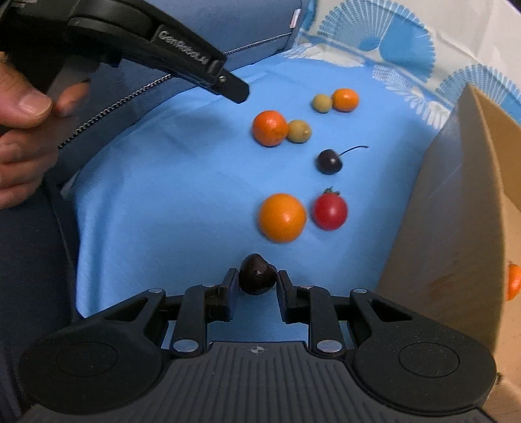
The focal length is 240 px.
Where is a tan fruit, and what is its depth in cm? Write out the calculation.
Location: (299, 131)
Opposite edges: (288, 130), (312, 133)
Apparent span = √((312 − 288)² + (133 − 130)²) = 24 px
Physical span ≈ 2.7 cm
Distance = focal length × physical span / apparent span = 240 × 2.7 / 24 = 27.0 cm
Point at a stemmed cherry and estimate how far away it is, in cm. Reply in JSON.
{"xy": [330, 161], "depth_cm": 23.8}
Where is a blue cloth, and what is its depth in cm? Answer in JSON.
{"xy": [163, 195], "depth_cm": 21.9}
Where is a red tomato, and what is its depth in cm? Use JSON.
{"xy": [330, 211], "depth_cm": 19.8}
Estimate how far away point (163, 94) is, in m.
0.296
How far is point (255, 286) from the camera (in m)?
0.134
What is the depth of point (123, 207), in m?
0.209
